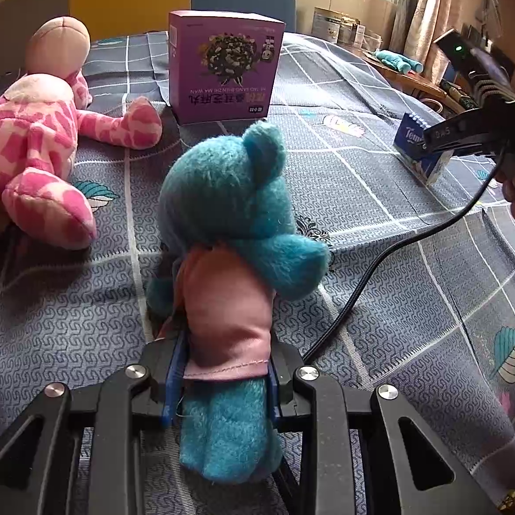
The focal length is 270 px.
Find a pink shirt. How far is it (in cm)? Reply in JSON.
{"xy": [225, 300], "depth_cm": 9.5}
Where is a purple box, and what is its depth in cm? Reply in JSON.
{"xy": [223, 56], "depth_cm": 20.1}
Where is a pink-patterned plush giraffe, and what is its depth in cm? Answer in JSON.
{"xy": [16, 151], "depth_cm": 12.1}
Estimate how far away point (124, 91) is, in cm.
33.7
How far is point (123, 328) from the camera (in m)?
0.121
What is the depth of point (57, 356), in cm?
10.7
